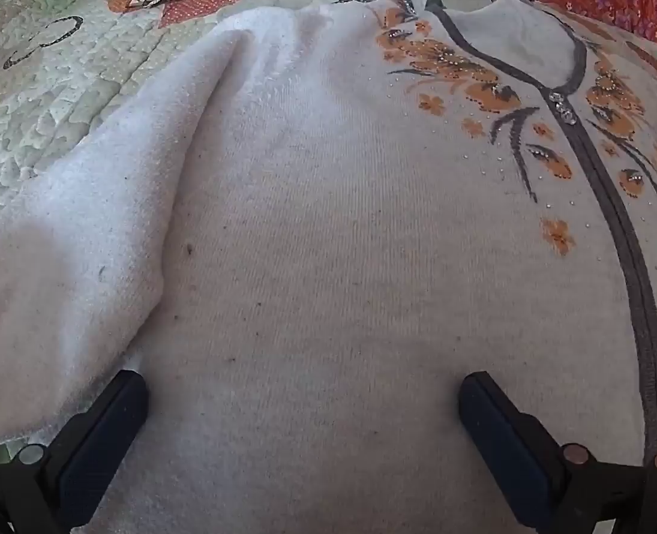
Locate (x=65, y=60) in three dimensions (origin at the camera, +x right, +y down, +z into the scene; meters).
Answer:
(-0.239, -0.193, 0.236)

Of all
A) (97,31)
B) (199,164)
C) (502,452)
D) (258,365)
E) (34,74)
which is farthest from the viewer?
(97,31)

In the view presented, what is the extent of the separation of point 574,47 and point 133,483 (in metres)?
0.411

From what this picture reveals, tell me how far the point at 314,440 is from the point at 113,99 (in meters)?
0.239

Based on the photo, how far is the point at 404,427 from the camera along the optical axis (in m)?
0.102

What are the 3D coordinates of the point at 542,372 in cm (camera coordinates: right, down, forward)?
(7.5, 3.6, 11.0)

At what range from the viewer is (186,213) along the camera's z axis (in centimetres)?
14.5

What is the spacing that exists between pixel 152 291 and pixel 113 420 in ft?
0.162

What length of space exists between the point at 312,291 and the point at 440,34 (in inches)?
9.31

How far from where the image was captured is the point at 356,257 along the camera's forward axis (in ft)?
0.444

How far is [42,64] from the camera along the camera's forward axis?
0.774 feet

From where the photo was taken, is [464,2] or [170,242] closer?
[170,242]

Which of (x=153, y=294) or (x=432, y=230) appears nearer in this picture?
(x=153, y=294)

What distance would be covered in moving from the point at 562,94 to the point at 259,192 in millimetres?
211

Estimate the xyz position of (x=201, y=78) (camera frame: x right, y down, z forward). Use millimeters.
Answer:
(-71, -108, 182)

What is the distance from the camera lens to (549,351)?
0.372 feet

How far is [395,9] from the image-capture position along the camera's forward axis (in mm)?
256

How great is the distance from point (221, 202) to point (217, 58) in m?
0.117

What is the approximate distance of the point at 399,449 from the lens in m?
0.098

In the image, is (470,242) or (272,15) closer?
(470,242)

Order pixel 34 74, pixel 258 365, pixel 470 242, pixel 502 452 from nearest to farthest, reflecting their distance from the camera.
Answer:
pixel 502 452
pixel 258 365
pixel 470 242
pixel 34 74

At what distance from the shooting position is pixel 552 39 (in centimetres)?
23.6

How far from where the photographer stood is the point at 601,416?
0.323 feet
